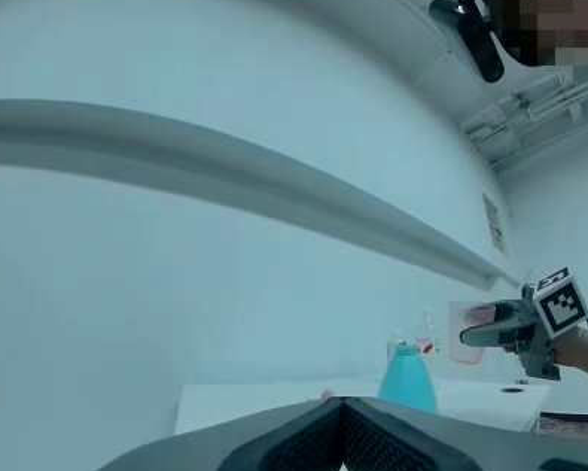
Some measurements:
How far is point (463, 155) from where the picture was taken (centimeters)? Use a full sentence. In this image, the depth of point (463, 155) is roughly 175.9 cm.
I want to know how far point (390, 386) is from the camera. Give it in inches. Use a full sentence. The z-distance from the camera to point (390, 386) is 7.1 in.
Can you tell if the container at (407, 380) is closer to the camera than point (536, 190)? Yes.
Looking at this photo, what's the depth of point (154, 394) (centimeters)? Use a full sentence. Point (154, 394) appears at a camera distance of 50.3 cm.
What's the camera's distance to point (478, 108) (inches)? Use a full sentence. The z-distance from the camera to point (478, 108) is 71.4 in.
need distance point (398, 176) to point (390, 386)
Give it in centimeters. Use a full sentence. Going straight from point (398, 176) to point (390, 386) covers 107.3 cm.
